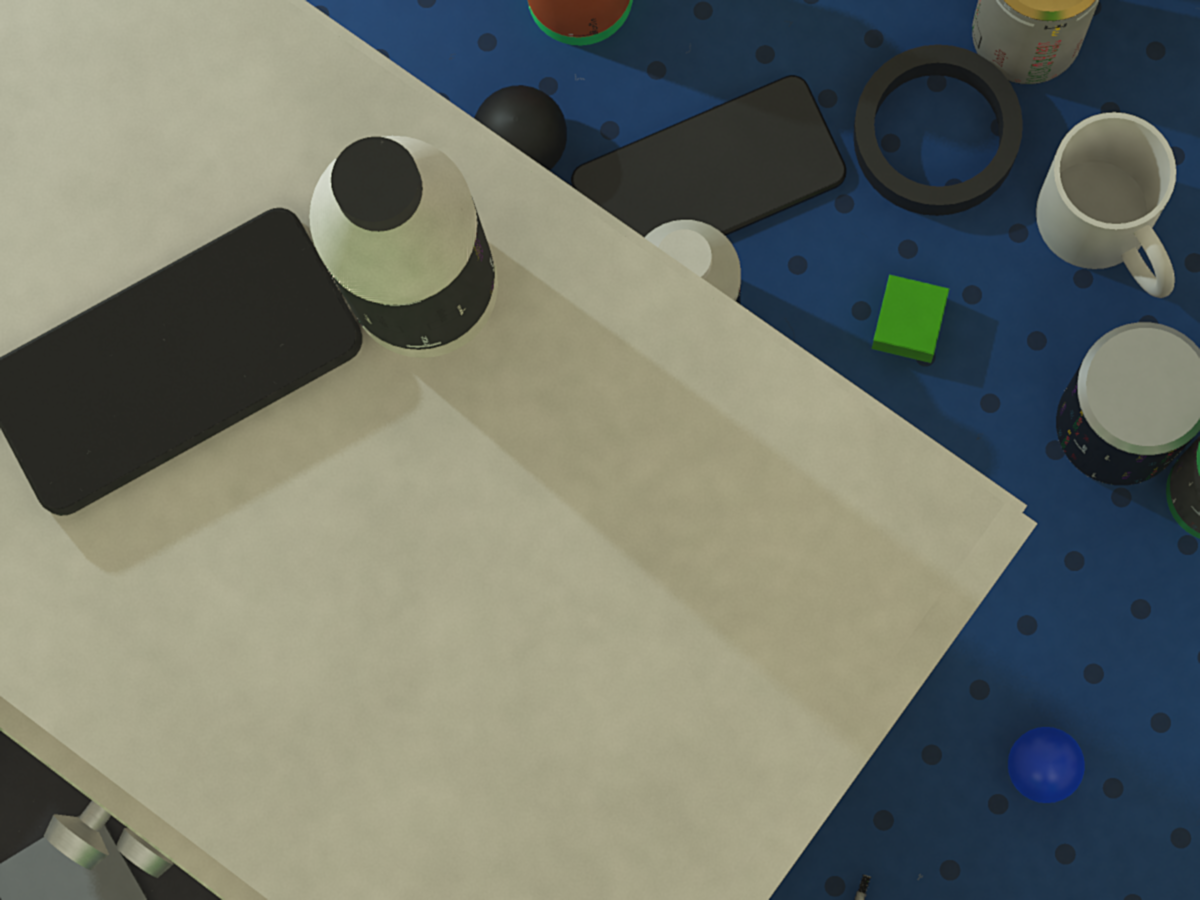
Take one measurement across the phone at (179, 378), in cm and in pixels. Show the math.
True size ≈ 6.9 cm
Endpoints: (128, 287), (211, 436)
Size in pixels = sqrt((211 - 128)^2 + (436 - 287)^2) = 171 px
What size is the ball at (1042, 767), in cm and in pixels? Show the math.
True size ≈ 4.2 cm
Endpoints: (1019, 791), (1072, 738)
Size in pixels = sqrt((1072 - 1019)^2 + (791 - 738)^2) = 75 px
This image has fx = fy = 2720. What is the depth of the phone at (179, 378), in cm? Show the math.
Distance from the camera = focal length * true size / size in pixels = 2720 * 6.9 / 171 = 109.8 cm
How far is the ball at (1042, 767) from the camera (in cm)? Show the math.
Distance from the camera = focal length * true size / size in pixels = 2720 * 4.2 / 75 = 152.3 cm
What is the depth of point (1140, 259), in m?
1.584
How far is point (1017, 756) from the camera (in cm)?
152.8
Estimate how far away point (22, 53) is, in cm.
109.5
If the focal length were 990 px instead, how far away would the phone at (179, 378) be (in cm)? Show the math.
Distance from the camera = focal length * true size / size in pixels = 990 * 6.9 / 171 = 39.9 cm
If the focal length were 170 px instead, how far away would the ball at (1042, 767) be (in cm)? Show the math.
Distance from the camera = focal length * true size / size in pixels = 170 * 4.2 / 75 = 9.5 cm
